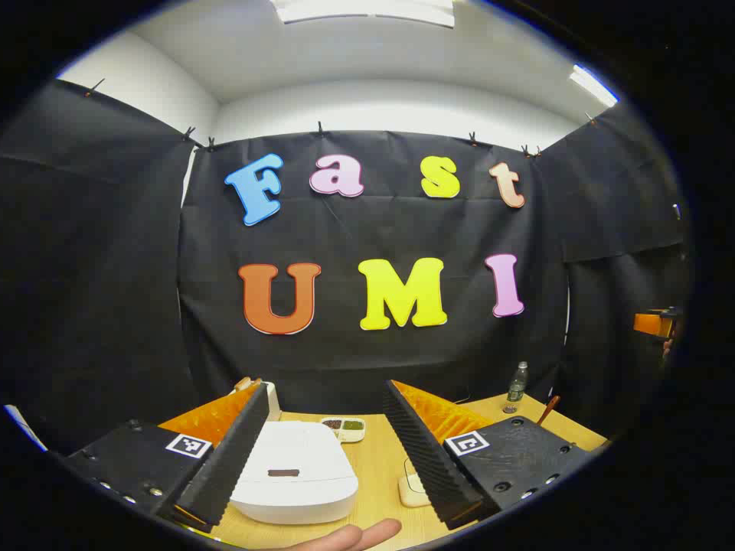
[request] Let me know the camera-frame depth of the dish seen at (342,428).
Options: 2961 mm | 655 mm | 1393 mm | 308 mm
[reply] 655 mm
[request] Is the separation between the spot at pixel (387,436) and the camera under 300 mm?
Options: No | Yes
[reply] No
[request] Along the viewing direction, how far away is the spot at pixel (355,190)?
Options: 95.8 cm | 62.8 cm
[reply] 95.8 cm
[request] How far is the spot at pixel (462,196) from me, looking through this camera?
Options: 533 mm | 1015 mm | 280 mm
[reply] 1015 mm
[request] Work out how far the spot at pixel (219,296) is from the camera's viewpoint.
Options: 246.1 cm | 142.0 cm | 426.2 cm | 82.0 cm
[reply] 82.0 cm
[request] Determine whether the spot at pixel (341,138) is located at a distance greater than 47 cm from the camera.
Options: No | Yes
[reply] Yes
